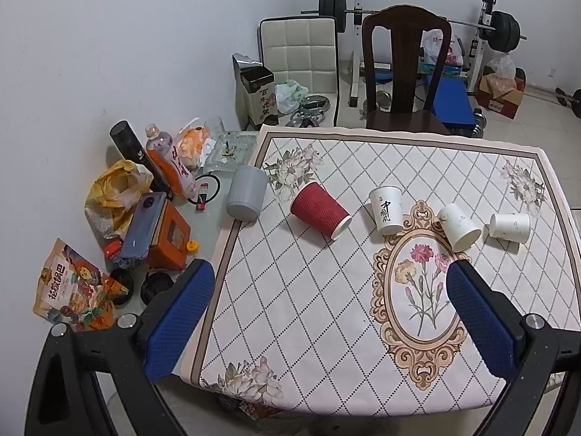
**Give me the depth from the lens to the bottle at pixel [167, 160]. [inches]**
22.2 in

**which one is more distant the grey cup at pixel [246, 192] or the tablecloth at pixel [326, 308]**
the grey cup

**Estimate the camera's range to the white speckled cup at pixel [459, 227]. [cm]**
51.7 cm

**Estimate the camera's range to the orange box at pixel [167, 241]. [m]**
0.499 m

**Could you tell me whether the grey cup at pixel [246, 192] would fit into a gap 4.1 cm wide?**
no

